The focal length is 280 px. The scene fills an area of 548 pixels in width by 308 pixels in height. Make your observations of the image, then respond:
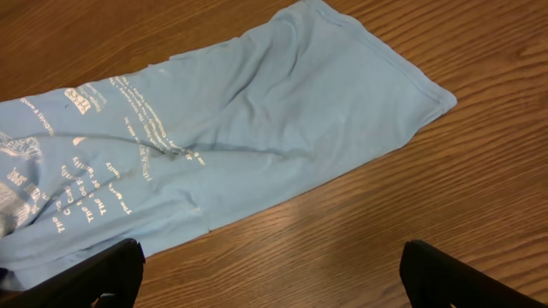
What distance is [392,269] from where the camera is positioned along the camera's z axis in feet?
0.906

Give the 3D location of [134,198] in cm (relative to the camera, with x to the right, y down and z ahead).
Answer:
(-16.9, 5.5, 33.9)

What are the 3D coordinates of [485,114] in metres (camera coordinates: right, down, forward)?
(0.217, -0.039, 0.278)

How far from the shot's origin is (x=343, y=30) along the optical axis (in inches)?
12.42

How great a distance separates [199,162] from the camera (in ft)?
1.077

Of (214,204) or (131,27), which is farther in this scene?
(131,27)

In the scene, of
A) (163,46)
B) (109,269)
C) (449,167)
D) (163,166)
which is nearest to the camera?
(109,269)

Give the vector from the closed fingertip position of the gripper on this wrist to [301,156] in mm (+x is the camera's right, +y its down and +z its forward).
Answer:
(34, -30, 212)

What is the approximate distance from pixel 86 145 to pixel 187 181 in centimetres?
15.2

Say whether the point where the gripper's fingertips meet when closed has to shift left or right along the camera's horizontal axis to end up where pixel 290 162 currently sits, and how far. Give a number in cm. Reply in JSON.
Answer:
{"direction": "right", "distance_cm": 2.1}

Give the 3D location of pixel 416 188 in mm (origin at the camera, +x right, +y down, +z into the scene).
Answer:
(148, 36, 281)

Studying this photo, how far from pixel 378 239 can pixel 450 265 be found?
227mm

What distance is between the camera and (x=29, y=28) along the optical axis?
1.332 feet

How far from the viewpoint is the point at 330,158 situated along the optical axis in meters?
0.301

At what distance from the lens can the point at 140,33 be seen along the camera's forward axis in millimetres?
368

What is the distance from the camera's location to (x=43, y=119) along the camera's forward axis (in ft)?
1.247

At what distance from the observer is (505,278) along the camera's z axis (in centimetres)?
25.7

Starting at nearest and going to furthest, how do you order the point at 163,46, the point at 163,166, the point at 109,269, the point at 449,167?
the point at 109,269, the point at 449,167, the point at 163,166, the point at 163,46

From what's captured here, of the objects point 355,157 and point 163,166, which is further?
point 163,166

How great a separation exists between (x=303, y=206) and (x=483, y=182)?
0.587 feet

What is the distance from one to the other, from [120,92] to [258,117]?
189 millimetres

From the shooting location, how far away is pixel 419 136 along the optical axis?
0.943ft

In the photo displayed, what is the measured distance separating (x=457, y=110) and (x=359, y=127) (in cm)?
10.0

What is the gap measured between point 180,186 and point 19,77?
0.305 m

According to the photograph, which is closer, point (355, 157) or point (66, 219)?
point (355, 157)

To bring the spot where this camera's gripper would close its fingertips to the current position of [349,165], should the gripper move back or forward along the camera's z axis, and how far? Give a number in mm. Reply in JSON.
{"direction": "forward", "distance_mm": 201}

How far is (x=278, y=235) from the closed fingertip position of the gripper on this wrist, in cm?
21.4
